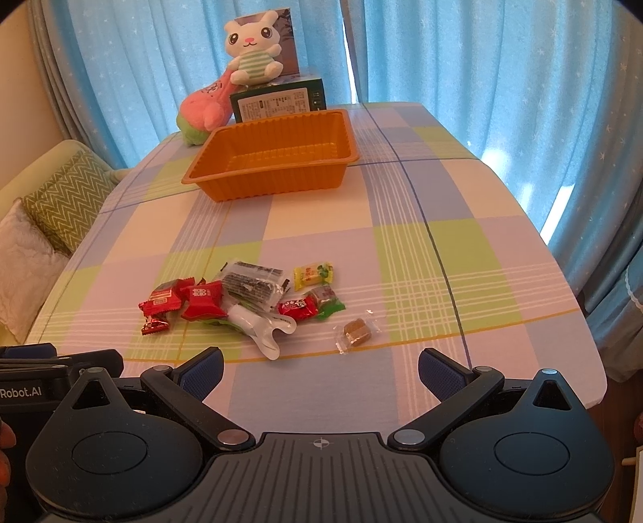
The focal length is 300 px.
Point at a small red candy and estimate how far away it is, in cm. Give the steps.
Position in the image: (300, 309)
Endpoints: (280, 314), (316, 305)
Apparent size = √((316 − 280)² + (314 − 305)²) = 37 px
Physical size ≈ 3.6 cm
Depth = focal length × physical size / apparent size = 300 × 3.6 / 37 = 29.2 cm
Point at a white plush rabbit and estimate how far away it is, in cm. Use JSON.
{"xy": [253, 44], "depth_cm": 48.7}
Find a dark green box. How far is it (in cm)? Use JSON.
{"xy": [291, 93], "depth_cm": 54.9}
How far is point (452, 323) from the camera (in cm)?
27.7
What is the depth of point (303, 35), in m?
0.65
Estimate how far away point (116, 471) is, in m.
0.04
